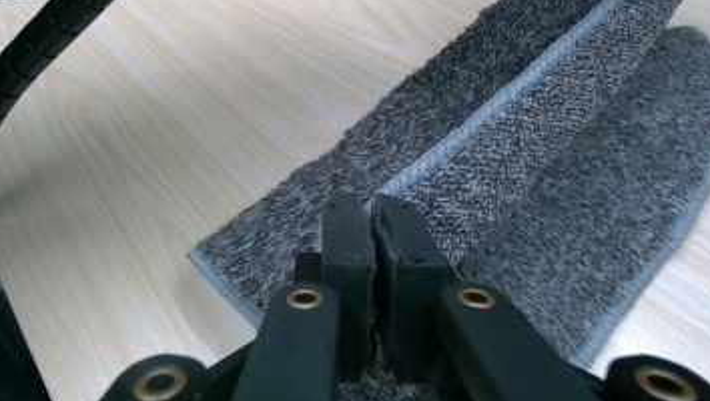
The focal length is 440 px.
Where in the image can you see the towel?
(552,151)

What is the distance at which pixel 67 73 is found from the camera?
25.9cm

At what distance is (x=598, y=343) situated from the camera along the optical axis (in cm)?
15.3

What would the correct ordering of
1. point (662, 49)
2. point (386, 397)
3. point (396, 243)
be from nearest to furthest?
point (396, 243) < point (386, 397) < point (662, 49)

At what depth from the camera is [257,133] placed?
22.5cm

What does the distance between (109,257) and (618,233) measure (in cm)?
21.5

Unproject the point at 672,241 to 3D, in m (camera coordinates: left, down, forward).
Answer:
(-0.126, 0.016, 0.181)

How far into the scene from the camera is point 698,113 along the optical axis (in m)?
0.218

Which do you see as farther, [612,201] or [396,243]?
[612,201]

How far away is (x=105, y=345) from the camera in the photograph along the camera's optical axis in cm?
16.2

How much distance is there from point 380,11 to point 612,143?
0.161 metres

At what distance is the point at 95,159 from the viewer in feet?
0.714

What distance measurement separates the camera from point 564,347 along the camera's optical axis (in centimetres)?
15.2

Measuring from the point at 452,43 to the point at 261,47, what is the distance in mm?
115

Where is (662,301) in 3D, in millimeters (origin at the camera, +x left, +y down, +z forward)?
(-114, 38, 169)

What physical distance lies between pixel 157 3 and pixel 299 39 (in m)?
0.118

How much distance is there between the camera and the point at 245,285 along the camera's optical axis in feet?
0.540

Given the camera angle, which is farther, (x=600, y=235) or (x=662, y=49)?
(x=662, y=49)
